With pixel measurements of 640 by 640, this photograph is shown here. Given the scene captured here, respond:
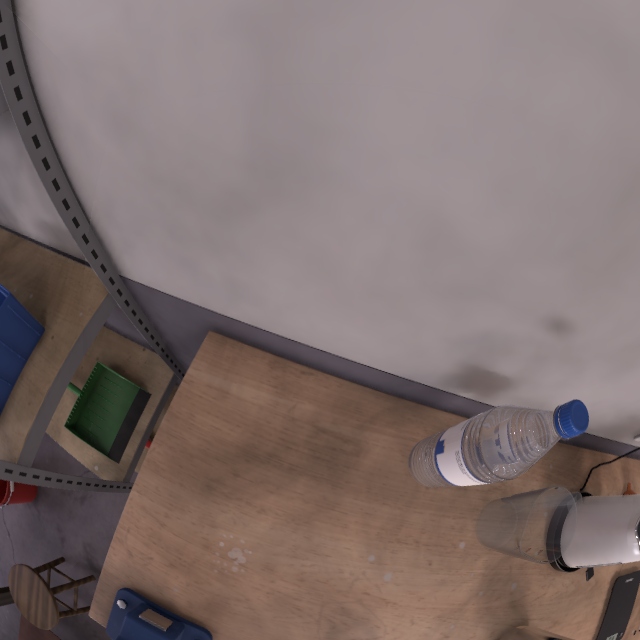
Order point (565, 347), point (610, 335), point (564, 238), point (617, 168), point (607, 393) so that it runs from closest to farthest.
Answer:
point (617, 168)
point (564, 238)
point (610, 335)
point (565, 347)
point (607, 393)

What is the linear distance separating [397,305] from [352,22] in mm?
264

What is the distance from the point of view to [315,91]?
0.522 feet

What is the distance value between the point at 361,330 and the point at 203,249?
222mm

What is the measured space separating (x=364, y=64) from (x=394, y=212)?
0.382 feet

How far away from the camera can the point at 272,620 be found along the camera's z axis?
292mm

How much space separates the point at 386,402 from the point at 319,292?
260mm

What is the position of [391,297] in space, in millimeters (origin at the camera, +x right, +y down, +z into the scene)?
(75, -23, 309)

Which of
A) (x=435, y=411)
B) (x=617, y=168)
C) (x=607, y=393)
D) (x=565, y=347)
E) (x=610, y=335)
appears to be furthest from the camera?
(x=435, y=411)

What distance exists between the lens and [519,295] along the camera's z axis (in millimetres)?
240

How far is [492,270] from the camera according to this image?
23.1cm

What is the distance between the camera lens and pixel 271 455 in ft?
1.43

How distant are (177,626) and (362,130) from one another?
63.0cm

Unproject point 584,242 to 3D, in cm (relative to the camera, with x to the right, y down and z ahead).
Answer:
(20.8, -6.1, 16.8)

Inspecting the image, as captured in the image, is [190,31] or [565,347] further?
[565,347]

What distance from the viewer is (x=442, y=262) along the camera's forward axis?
0.809ft

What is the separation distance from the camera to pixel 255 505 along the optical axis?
39.2 centimetres

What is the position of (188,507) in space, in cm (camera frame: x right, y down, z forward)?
(-20.4, 29.0, 37.5)

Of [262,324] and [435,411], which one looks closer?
[262,324]

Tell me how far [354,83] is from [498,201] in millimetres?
128

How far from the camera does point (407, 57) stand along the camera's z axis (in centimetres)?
12.3

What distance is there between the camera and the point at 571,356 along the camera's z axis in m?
0.27

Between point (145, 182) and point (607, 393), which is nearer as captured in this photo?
point (145, 182)
